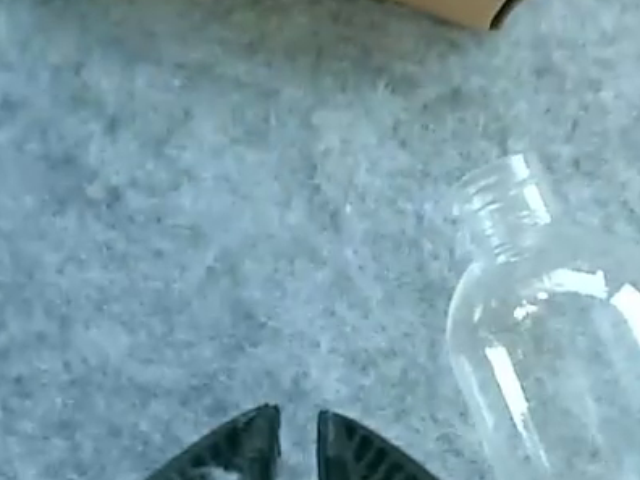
Checking: how far is the grey carpet at [60, 196] from my camera right now? Answer in centimeters. Answer in JSON. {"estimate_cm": 14}
Guess how far the surface at [175, 185] is from the lens. Answer in centimeters. Answer in JSON. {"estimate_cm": 15}
The surface at [610, 202] is how far from the camera? Answer in centimeters. Answer in JSON. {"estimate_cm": 16}
Guess how far the surface at [616, 199] is from the lens. Answer in centimeters. Answer in JSON. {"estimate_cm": 16}
What is the distance between the surface at [83, 10] and the grey carpet at [60, 196], measured point to point? Answer in centimeters. Answer in JSON. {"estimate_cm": 4}
Judging from the image, how far is the surface at [96, 70] from the surface at [175, 185]? Answer in centimeters. Answer in JSON. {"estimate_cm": 3}
How far is the surface at [501, 306] from me, looking through this camera? Answer in centimeters. Answer in JSON. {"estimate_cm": 15}
